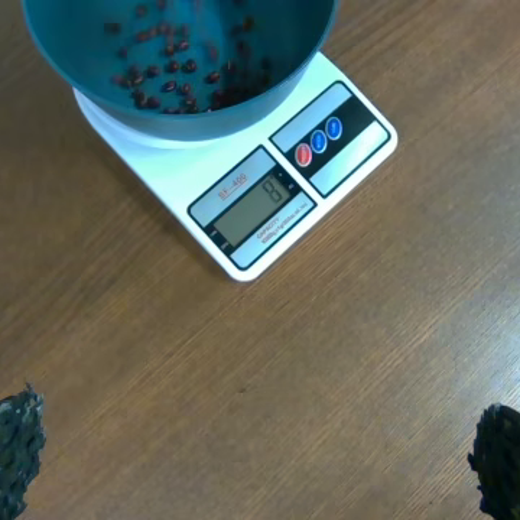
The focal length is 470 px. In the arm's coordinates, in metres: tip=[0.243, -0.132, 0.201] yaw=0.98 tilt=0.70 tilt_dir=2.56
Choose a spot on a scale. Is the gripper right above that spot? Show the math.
Scale: at (252, 185)
Going straight down, the gripper lands at: (266, 392)
Error right in the image ≈ -0.011 m
Error up in the image ≈ 0.132 m
Image right, in the arm's axes = (cos(yaw), sin(yaw)) = (cos(0.98), sin(0.98)) = (0.557, 0.830)
Image up, in the arm's axes = (-sin(yaw), cos(yaw)) = (-0.830, 0.557)
Move = error right × image right + error up × image up = -0.011 × (0.557, 0.830) + 0.132 × (-0.830, 0.557) = (-0.116, 0.064) m
Goal = tip + move = (0.243, -0.132) + (-0.116, 0.064) = (0.127, -0.068) m
Distance to move = √((-0.116)² + 0.064²) = 0.132 m
Lined up (within 0.02 m)? 0.132 ≥ 0.02, so no
